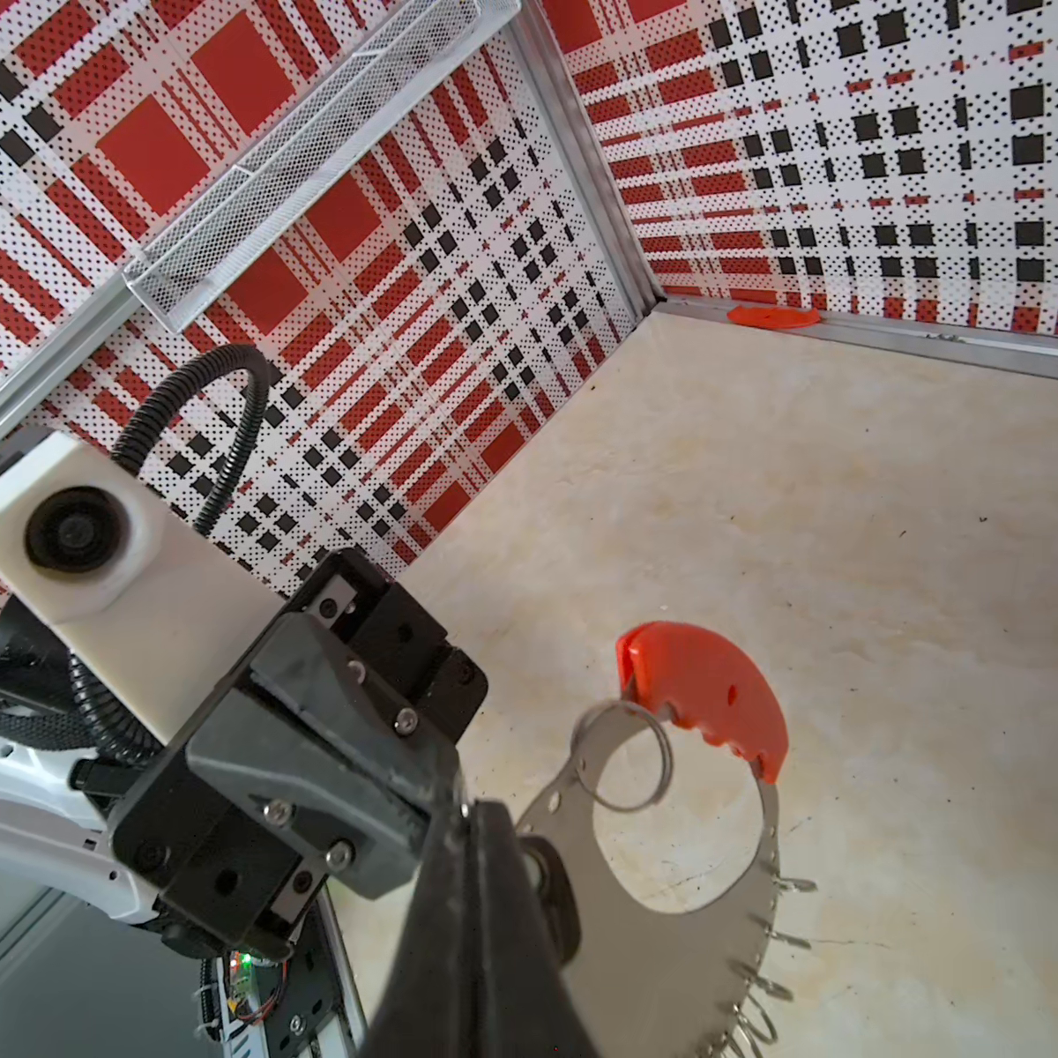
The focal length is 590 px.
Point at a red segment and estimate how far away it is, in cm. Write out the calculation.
Position in the image: (239, 68)
Edges: (217, 93), (272, 53)
Span in pixels = √((272 - 217)² + (93 - 53)²) = 68 px
Real span ≈ 6.6 cm
Distance from the camera = focal length × real span / span in pixels = 590 × 6.6 / 68 = 57.3 cm
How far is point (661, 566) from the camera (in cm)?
55.5
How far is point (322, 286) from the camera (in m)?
0.676
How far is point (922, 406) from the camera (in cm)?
50.6
